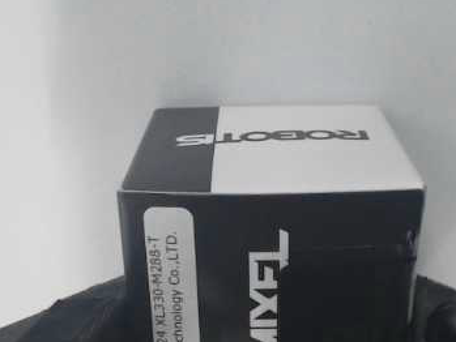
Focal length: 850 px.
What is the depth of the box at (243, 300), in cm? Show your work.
Real size: about 4.4 cm
Opposite edges: (127, 300), (408, 300)
Apparent size = 408 - 127 = 281 px
Distance = focal length * real size / apparent size = 850 * 4.4 / 281 = 13.3 cm
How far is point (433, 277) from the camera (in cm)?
19.5
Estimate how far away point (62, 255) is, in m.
0.195
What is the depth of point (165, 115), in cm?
16.2
